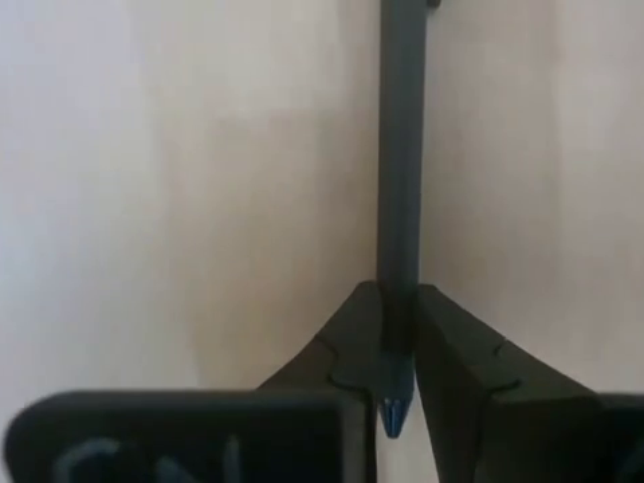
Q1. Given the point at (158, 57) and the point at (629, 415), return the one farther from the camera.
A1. The point at (158, 57).

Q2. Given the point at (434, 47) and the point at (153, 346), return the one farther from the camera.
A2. The point at (153, 346).

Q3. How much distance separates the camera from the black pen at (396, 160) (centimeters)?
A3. 9.8 centimeters.

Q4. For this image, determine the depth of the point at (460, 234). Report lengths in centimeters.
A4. 10.0 centimeters.

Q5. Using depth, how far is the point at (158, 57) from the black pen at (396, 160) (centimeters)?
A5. 6.0 centimeters.

